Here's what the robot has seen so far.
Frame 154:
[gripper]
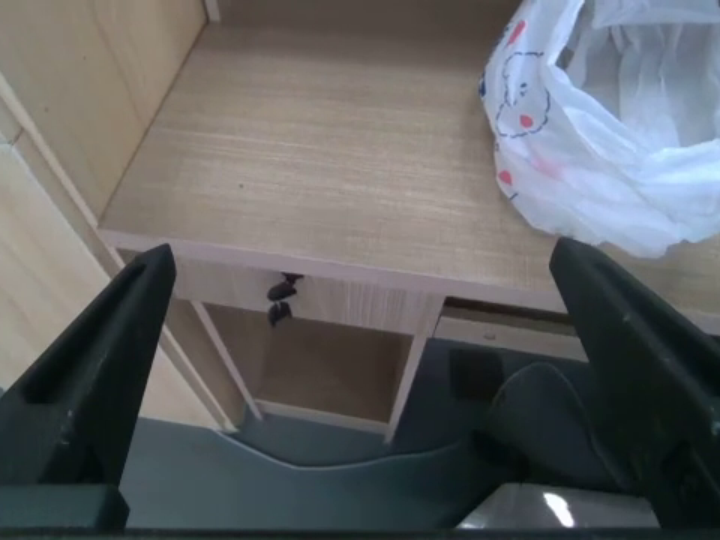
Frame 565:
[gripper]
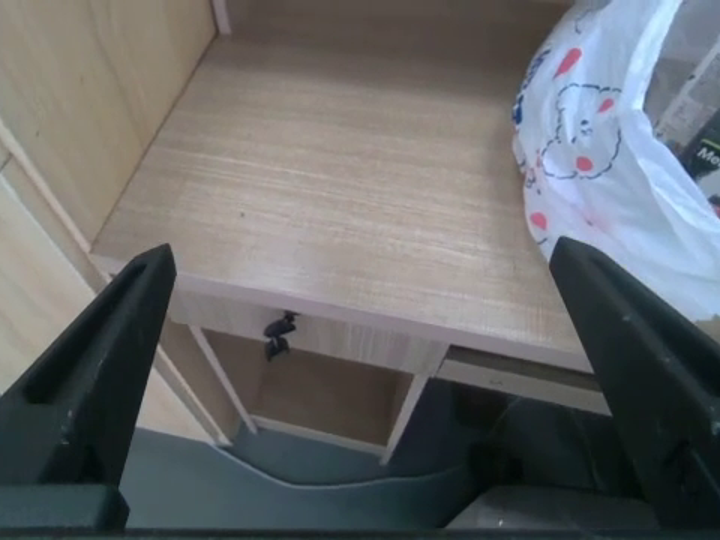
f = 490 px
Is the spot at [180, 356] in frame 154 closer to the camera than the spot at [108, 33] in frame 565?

No

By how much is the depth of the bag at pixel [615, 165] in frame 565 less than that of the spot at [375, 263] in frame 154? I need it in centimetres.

7.6 cm

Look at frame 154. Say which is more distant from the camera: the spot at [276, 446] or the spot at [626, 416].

The spot at [276, 446]

